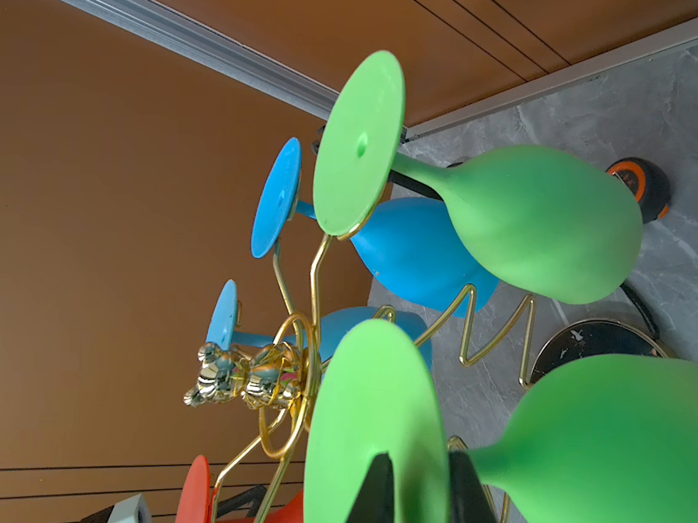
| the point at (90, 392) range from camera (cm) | 69.5 |
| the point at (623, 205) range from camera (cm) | 20.4 |
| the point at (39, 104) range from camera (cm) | 64.7 |
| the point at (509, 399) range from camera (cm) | 44.2 |
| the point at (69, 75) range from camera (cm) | 65.7 |
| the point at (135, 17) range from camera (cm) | 66.2 |
